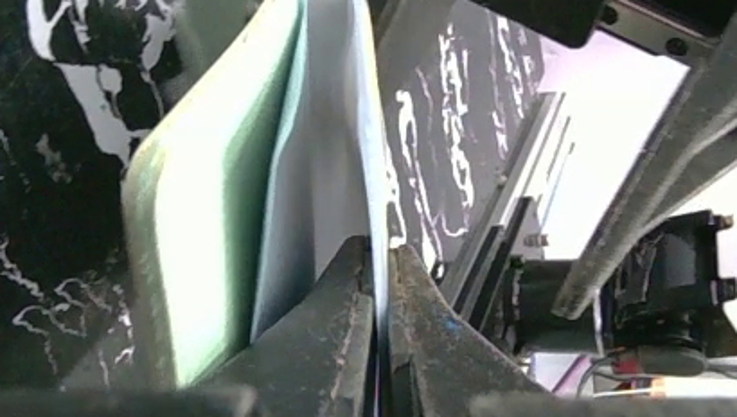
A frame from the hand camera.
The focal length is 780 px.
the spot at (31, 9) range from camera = 17.9 cm
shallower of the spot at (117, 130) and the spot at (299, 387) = The spot at (299, 387)
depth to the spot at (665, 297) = 45.4 cm
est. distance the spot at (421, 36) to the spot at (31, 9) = 9.2 cm
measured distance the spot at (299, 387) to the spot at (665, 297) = 41.7 cm
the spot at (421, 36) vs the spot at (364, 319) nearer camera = The spot at (364, 319)
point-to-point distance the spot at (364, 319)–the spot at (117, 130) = 12.4 cm
